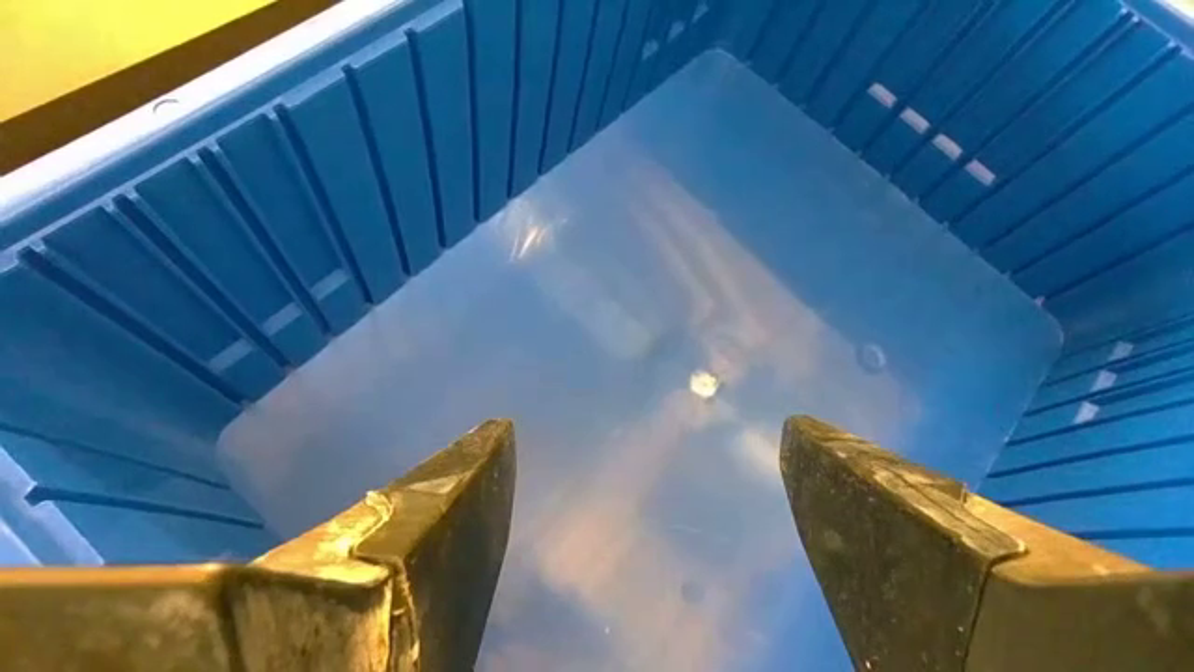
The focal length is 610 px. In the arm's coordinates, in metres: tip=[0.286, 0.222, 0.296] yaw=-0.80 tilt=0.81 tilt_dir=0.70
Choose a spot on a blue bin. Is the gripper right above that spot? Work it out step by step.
Blue bin: pixel (644, 224)
Going straight down, the gripper lands at: (591, 572)
Gap right in the image ≈ 0.031 m
Gap up in the image ≈ 0.206 m
Image right, in the arm's axes = (cos(yaw), sin(yaw)) = (cos(-0.80), sin(-0.80)) = (0.697, -0.717)
Image up, in the arm's axes = (-sin(yaw), cos(yaw)) = (0.717, 0.697)
Move = gap right × image right + gap up × image up = 0.031 × (0.697, -0.717) + 0.206 × (0.717, 0.697) = (0.169, 0.121) m
Target = tip + move = (0.286, 0.222) + (0.169, 0.121) = (0.455, 0.343) m
Length of the move = √(0.169² + 0.121²) = 0.208 m
Lined up (within 0.02 m)? 0.208 ≥ 0.02, so no
